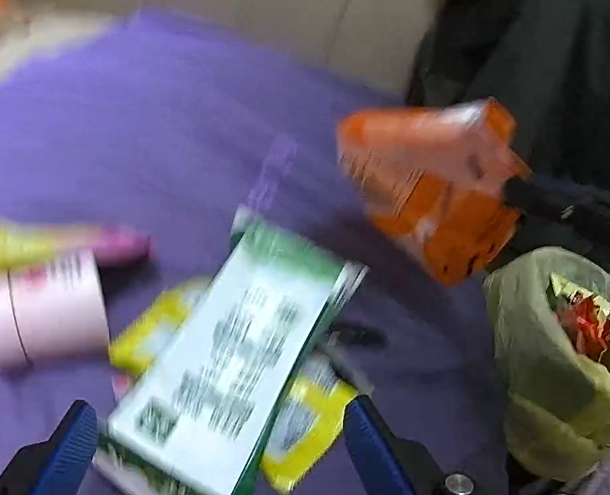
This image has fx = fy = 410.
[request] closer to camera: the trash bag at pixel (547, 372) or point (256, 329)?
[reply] point (256, 329)
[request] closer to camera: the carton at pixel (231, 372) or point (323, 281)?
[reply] carton at pixel (231, 372)
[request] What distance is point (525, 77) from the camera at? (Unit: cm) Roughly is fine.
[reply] 60
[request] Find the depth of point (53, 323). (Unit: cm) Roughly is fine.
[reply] 16
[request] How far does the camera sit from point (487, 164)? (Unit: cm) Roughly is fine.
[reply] 21
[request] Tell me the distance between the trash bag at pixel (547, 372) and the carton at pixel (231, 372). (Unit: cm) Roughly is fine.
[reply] 31
